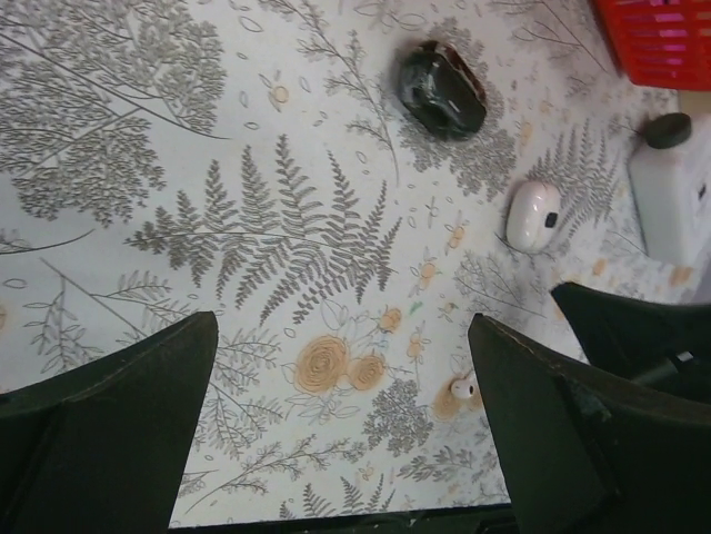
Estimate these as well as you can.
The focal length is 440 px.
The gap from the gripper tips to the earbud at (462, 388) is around 0.237 meters.
